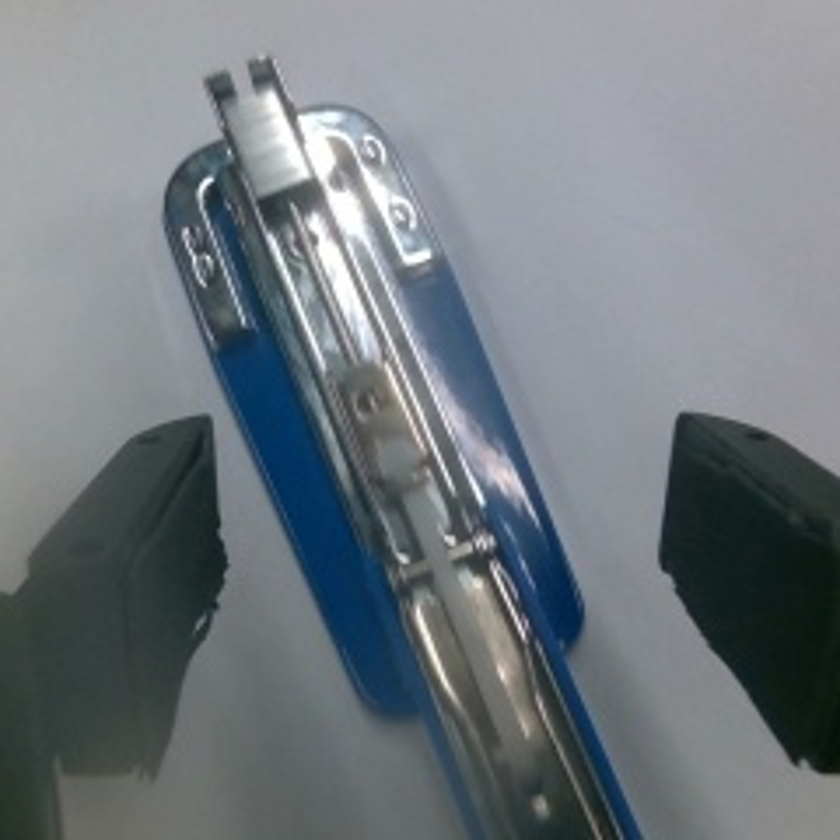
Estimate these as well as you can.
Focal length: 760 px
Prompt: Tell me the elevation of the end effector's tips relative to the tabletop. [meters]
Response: I'd estimate 0.053 meters.

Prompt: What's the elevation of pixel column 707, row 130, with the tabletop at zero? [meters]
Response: Its height is 0.000 meters.

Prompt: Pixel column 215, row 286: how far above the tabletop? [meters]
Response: Its height is 0.015 meters.

